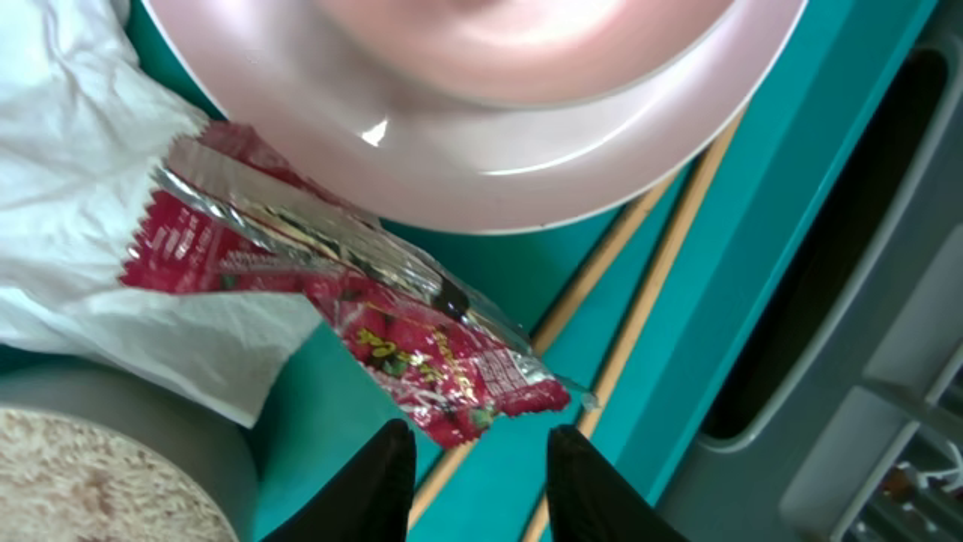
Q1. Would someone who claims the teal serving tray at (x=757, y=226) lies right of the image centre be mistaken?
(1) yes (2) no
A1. 2

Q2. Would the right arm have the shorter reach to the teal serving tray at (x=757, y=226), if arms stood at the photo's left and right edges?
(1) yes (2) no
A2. 1

